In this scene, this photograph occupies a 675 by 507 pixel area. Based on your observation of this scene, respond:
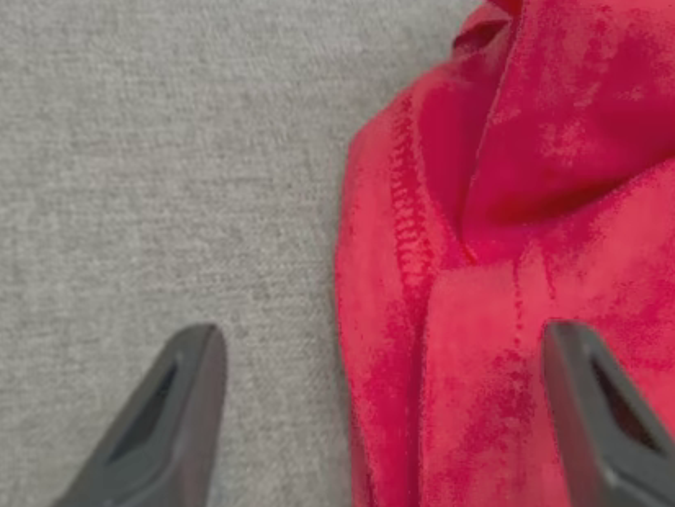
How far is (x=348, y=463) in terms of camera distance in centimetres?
12.2

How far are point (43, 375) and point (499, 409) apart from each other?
0.07 meters

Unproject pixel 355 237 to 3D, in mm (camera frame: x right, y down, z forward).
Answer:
(3, -2, 138)

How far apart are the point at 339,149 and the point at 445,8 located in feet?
0.20

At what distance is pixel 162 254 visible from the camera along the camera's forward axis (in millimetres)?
139

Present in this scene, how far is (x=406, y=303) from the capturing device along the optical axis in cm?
12.6

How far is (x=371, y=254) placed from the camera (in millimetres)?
134

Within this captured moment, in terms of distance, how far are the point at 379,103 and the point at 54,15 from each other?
0.07 metres

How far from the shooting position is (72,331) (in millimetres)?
128

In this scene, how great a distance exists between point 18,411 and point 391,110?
81 millimetres

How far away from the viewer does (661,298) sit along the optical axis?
0.12 meters

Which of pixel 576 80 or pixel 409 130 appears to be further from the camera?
pixel 409 130

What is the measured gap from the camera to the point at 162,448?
83mm

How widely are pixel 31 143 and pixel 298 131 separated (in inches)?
1.91

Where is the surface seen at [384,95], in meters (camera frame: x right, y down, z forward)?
(0.010, -0.033, 0.173)

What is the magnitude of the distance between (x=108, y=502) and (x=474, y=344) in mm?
56

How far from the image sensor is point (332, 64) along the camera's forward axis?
17.7 cm

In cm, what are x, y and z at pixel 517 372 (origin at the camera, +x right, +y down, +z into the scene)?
(2.5, 1.7, 11.2)

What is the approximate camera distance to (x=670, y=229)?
125 millimetres
